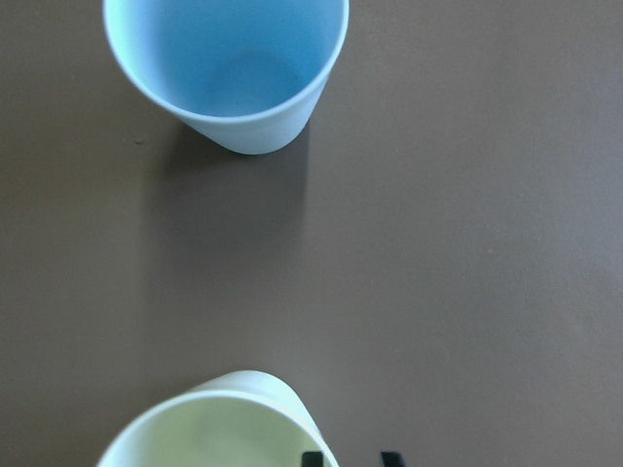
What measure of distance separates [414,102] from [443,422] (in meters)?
0.157

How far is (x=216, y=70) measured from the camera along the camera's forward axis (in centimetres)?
22.0

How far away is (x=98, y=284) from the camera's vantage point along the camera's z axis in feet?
0.708

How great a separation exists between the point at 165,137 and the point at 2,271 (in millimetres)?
101

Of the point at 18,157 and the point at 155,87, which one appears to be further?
the point at 18,157

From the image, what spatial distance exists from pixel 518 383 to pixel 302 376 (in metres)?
0.104

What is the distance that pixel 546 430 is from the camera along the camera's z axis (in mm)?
215

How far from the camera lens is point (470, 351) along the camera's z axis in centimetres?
21.7

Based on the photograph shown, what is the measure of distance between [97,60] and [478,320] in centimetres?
22.8

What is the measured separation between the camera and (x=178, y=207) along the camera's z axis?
0.720ft

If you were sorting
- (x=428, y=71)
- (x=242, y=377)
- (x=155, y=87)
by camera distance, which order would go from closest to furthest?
(x=155, y=87) → (x=242, y=377) → (x=428, y=71)

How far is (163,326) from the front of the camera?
0.215m

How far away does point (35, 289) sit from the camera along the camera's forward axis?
21.5cm

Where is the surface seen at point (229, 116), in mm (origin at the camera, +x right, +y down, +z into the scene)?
(-41, -57, 220)

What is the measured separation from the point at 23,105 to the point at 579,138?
0.278m

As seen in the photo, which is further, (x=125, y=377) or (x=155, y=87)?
(x=125, y=377)

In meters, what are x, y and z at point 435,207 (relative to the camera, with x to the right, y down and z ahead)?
(0.061, -0.012, 0.223)

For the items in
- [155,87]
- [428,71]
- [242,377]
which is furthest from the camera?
[428,71]

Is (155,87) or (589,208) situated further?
(589,208)

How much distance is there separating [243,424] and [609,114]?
0.781ft

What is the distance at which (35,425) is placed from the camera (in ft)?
0.688

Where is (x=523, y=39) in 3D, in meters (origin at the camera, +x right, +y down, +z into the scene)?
(0.108, -0.099, 0.231)

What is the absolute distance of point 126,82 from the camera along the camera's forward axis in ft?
0.735
